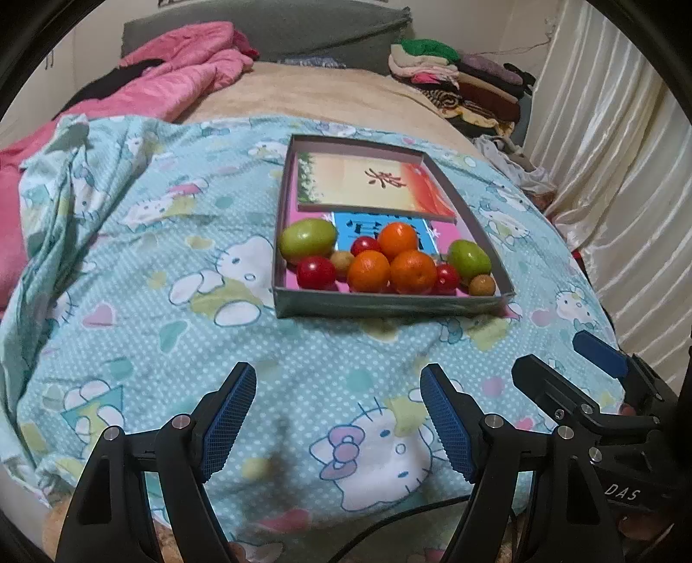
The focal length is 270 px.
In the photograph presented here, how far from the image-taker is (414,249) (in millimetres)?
233

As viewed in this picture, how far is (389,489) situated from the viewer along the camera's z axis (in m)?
0.140

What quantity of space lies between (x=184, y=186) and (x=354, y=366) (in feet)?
0.933

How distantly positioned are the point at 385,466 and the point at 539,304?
10.29 inches

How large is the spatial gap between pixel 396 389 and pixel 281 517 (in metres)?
0.125

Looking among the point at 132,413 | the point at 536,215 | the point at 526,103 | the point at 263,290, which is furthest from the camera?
the point at 526,103

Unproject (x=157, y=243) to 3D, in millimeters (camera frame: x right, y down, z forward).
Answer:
(-185, -53, 219)

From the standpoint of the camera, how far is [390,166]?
14.41 inches

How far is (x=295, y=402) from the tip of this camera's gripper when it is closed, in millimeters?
60

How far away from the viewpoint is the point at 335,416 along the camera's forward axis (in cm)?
16.7

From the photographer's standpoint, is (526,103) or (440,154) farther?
(526,103)

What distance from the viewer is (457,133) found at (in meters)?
0.677

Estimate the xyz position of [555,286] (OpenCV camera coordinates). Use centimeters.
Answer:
(31.9, -1.6, 30.0)

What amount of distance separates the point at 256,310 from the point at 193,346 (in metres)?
0.055

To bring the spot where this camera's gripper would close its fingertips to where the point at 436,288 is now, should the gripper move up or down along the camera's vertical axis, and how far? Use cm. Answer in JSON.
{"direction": "up", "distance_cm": 4.2}

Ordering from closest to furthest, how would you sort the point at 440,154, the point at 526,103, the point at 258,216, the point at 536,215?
the point at 258,216, the point at 536,215, the point at 440,154, the point at 526,103

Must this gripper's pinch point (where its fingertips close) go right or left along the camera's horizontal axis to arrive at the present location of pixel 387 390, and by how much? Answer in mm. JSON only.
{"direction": "right", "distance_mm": 35}

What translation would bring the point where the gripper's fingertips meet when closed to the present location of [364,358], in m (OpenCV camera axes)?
(0.018, 0.013, 0.069)

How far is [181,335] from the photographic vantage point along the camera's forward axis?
0.559 feet

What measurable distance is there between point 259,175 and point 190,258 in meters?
0.158

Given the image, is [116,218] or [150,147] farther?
[150,147]

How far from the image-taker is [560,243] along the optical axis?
375mm

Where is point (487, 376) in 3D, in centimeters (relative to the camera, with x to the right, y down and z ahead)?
(13.2, 7.2, 20.7)

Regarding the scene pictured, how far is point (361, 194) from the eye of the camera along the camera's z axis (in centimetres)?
30.3

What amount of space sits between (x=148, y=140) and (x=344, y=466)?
513mm

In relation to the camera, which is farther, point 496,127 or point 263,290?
point 496,127

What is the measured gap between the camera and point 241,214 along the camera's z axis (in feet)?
0.837
